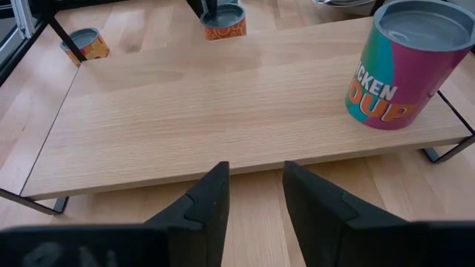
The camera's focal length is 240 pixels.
The sideways and vertical offset from the gripper's axis to the low tuna can seen at (225, 26) is 3 centimetres to the left and 8 centimetres up.
You point straight at the colourful label seen at (401, 73) after moving 11 centimetres to the right and 4 centimetres up.
To line the gripper up with the small can seen at (421, 39), it needs to move 12 centimetres to the right.
